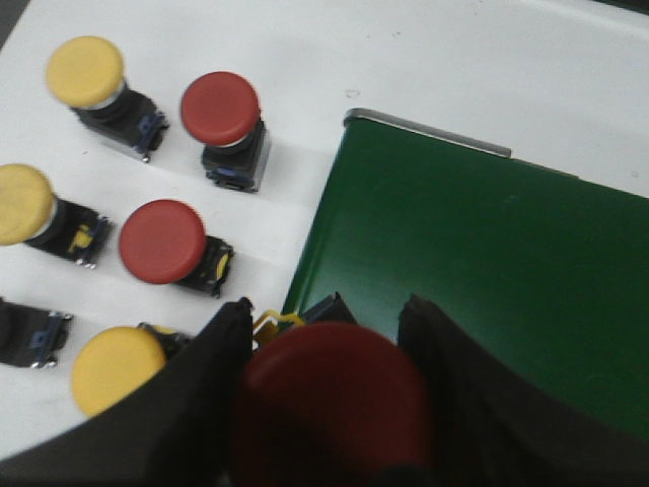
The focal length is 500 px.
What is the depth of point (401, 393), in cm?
9.6
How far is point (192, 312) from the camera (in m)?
0.285
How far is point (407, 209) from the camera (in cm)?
22.9
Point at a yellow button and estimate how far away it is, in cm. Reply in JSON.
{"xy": [84, 75], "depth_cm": 24.3}
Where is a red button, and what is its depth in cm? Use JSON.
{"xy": [163, 240], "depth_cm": 22.0}
